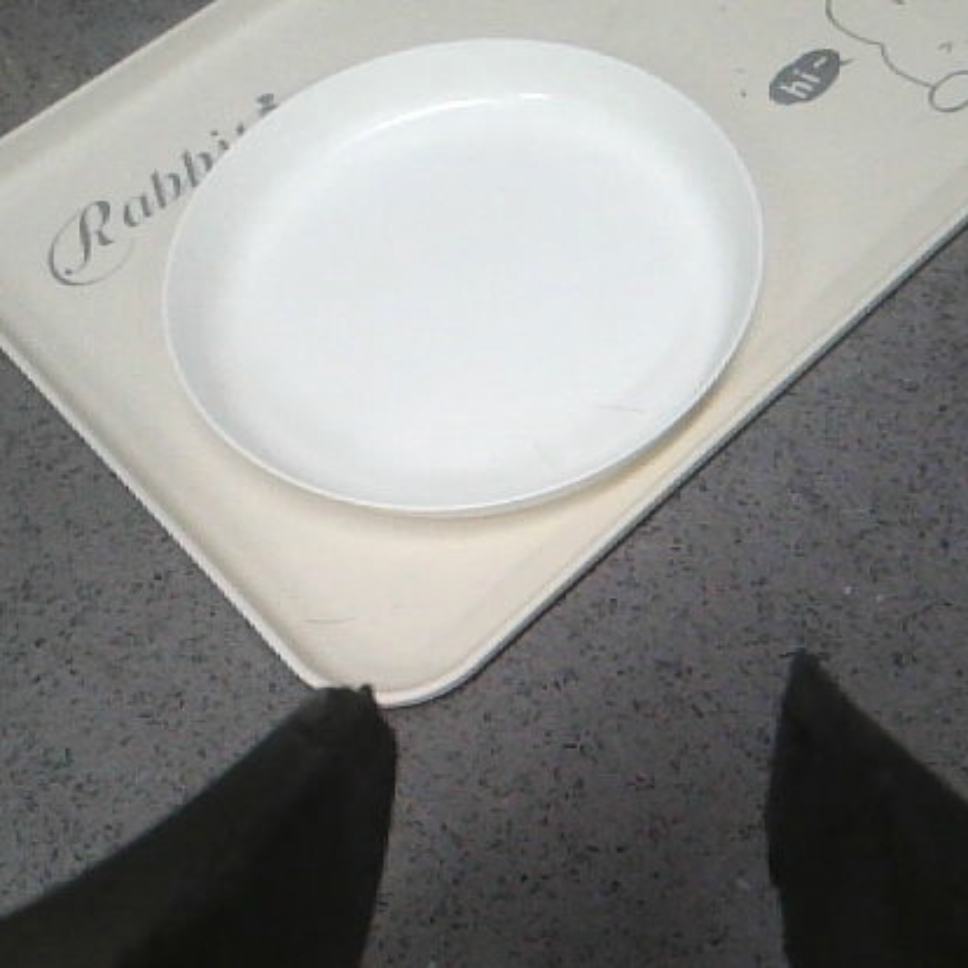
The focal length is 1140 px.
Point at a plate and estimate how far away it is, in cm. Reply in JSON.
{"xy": [468, 274], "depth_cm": 36.9}
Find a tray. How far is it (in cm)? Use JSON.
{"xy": [877, 118], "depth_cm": 38.9}
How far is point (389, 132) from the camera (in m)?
0.40
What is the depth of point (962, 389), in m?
0.34
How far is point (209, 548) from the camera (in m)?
0.33
